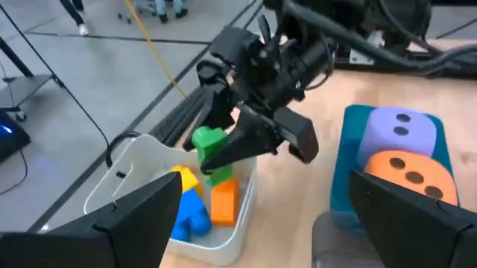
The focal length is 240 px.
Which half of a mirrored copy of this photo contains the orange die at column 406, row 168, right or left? left
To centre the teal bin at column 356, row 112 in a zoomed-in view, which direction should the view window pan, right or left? right
